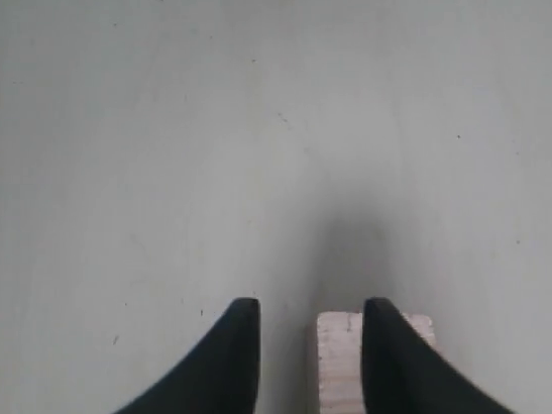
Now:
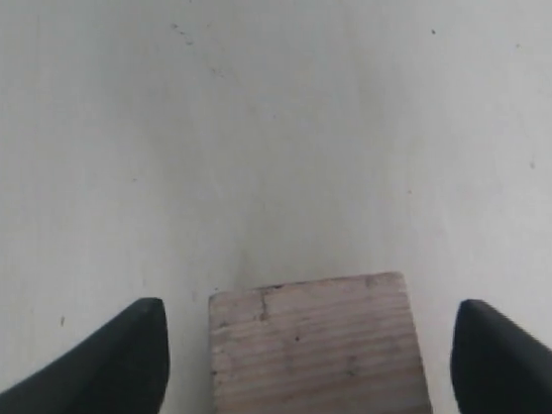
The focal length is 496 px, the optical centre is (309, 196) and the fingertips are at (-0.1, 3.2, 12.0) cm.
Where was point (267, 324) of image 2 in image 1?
[351, 334]
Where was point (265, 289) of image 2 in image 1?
[350, 313]
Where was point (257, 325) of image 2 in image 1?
[345, 334]
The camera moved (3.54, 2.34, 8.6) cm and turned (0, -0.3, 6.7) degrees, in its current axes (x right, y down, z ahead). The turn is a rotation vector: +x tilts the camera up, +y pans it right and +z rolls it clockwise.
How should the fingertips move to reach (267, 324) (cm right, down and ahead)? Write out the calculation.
In image 1: (351, 334)
Lens distortion: small
Without the rotation = (351, 334) rotated by (0, 0.3, -6.7) degrees = (369, 328)
Disparity in x = 369 - 267 = 102 px
Pixels from centre = 369 - 309 = 60 px
Depth = (focal length × move right - pixels from centre × move ahead) / disparity = (496 × 3.54 - 60 × 8.6) / 102 = (1755.84 - 516) / 102 = 1239.84 / 102 = 12.2 cm
Right of the camera = (x - centre x) × depth / focal length = (267 - 309) × 12.2 / 496 = -1.0 cm
Down from the camera = (y - centre y) × depth / focal length = (324 - 196) × 12.2 / 496 = 3.1 cm
Offset = (right, down, depth) - fingertips = (-1.0, 3.1, 12.2) - (-0.1, 3.2, 12.0) = (-0.9, -0.1, 0.2) cm
Would the fingertips close on that exact spot? yes
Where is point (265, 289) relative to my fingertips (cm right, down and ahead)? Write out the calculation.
In image 1: (350, 313)
Lens distortion: small
Without the rotation = (350, 313) rotated by (0, 0.3, -6.7) degrees = (366, 307)
Disparity in x = 366 - 265 = 101 px
Pixels from centre = 366 - 309 = 57 px
Depth = (focal length × move right - pixels from centre × move ahead) / disparity = (496 × 3.54 - 57 × 8.6) / 101 = (1755.84 - 490.2) / 101 = 1265.64 / 101 = 12.5 cm
Right of the camera = (x - centre x) × depth / focal length = (265 - 309) × 12.5 / 496 = -1.1 cm
Down from the camera = (y - centre y) × depth / focal length = (289 - 196) × 12.5 / 496 = 2.3 cm
Offset = (right, down, depth) - fingertips = (-1.1, 2.3, 12.5) - (-0.1, 3.2, 12.0) = (-1.0, -0.9, 0.5) cm
Would the fingertips close on that exact spot? maybe
